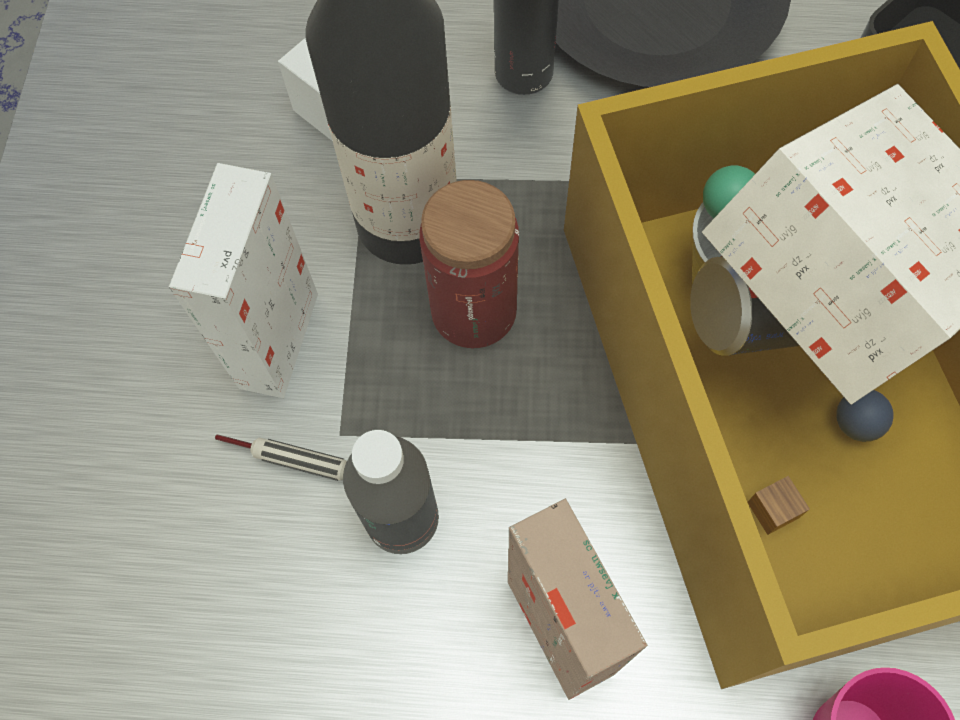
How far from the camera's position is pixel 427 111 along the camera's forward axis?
65.6cm

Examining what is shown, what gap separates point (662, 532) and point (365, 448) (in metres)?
0.257

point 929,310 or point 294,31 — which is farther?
point 294,31

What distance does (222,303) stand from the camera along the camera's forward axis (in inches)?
24.66

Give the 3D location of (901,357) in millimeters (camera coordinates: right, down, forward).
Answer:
(236, -1, 558)

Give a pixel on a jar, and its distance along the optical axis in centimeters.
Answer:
(470, 262), 66.3 centimeters

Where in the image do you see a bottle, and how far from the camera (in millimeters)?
(391, 492), 615 millimeters

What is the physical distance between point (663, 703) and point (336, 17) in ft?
1.640

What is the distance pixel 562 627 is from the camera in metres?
0.539

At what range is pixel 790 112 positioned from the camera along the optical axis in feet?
2.415

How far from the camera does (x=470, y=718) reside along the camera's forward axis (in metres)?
0.690

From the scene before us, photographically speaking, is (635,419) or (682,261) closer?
(635,419)

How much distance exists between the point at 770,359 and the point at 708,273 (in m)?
0.154

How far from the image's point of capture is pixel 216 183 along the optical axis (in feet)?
2.130

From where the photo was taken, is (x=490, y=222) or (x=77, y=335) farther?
(x=77, y=335)

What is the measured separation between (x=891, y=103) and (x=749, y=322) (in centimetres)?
16.2

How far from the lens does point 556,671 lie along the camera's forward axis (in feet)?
2.228

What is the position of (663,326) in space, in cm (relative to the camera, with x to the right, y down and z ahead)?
(11.3, -2.1, 61.4)

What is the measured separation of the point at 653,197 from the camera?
799 millimetres
